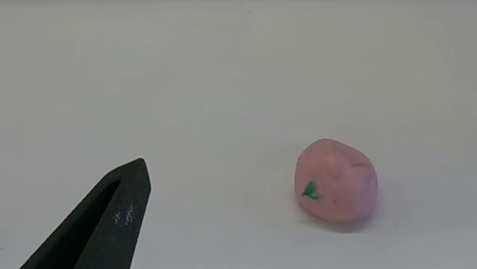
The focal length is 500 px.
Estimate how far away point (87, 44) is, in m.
0.553
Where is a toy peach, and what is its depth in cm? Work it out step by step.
Location: (335, 177)
Edges: (296, 169), (376, 196)
Apparent size = √((376 - 296)² + (196 - 169)²) = 84 px
True size ≈ 5.6 cm
Depth = focal length × true size / apparent size = 500 × 5.6 / 84 = 33.3 cm
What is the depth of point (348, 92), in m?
0.464
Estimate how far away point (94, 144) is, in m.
0.414
